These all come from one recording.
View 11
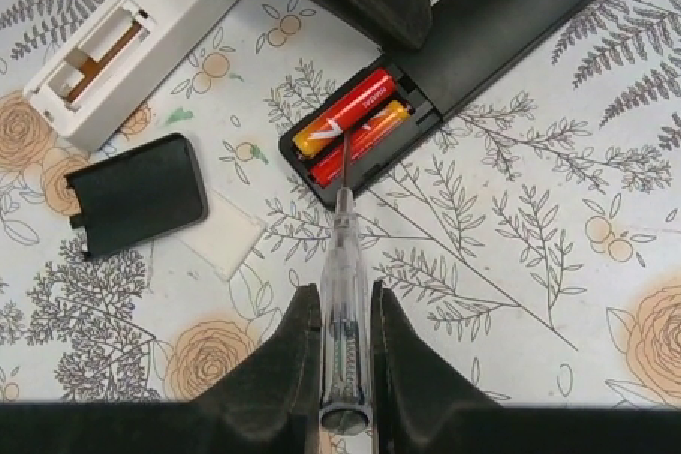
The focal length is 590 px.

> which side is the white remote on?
Left.
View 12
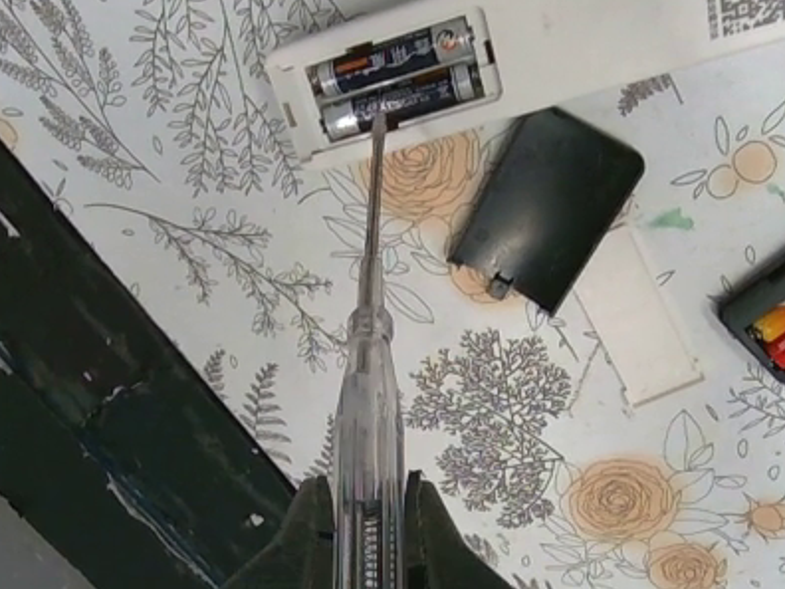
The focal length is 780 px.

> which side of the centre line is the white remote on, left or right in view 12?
Right.
